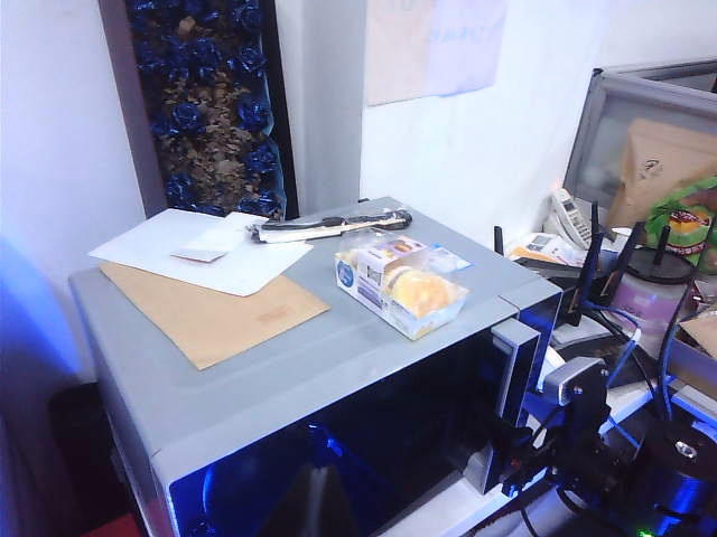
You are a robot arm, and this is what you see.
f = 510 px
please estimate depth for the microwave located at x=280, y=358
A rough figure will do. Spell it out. Eighteen inches
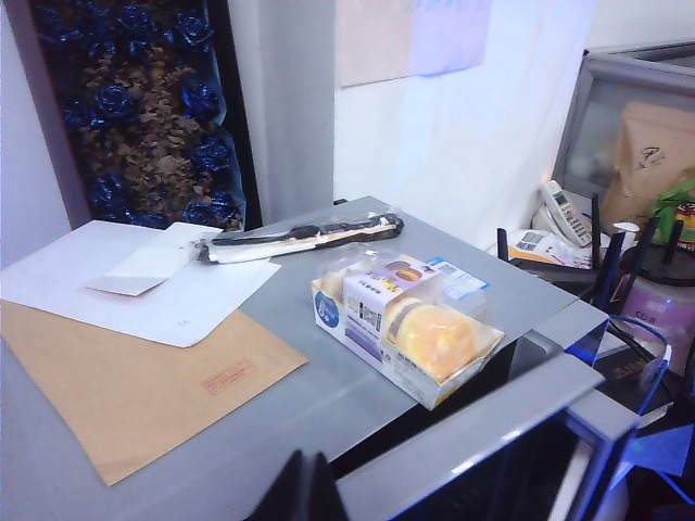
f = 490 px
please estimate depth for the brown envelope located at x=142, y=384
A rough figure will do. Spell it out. Thirteen inches
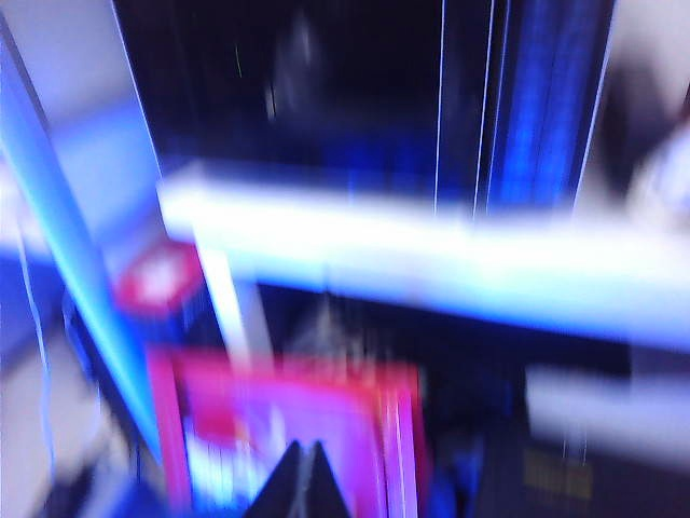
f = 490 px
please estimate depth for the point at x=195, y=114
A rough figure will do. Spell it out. Twenty-two inches
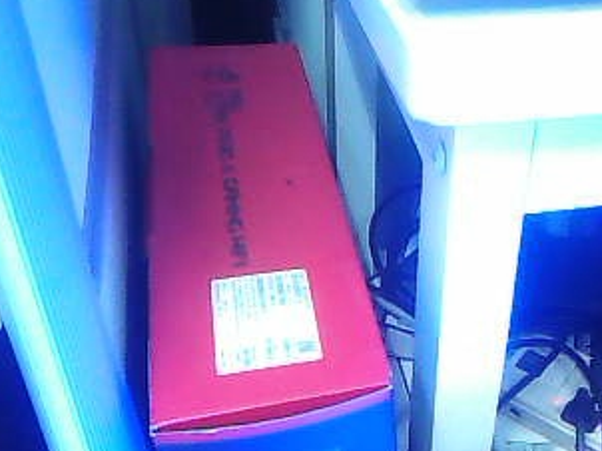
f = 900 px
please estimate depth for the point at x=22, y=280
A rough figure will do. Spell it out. Twelve inches
